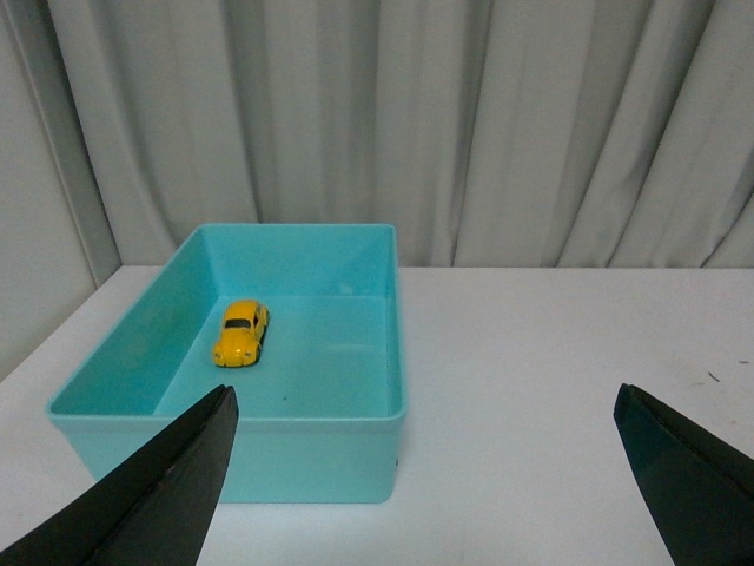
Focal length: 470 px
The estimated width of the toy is 0.043 m.
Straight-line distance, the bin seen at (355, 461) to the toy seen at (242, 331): 0.214 m.
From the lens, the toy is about 0.486 m away.
